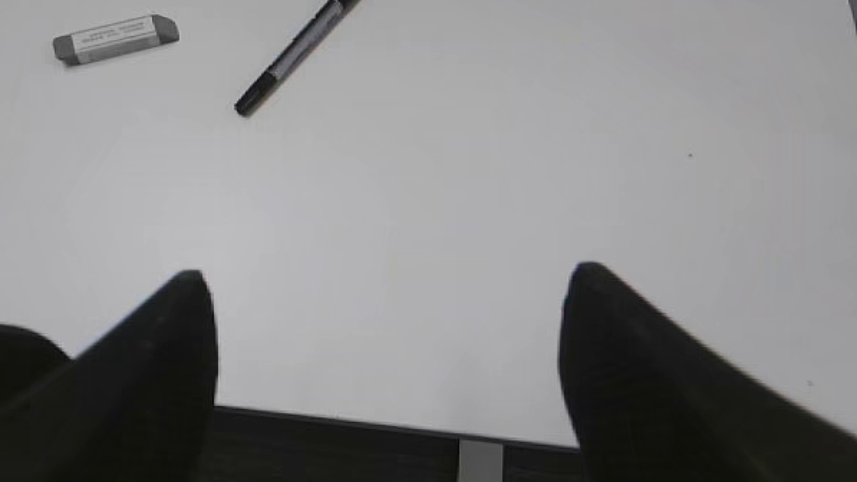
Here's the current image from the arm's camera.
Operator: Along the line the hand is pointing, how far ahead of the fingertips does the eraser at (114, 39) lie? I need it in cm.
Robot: 29
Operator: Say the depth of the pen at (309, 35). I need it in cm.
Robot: 40
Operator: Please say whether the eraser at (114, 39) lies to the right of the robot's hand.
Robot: No
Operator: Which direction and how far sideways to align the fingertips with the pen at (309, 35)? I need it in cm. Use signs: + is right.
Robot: -4
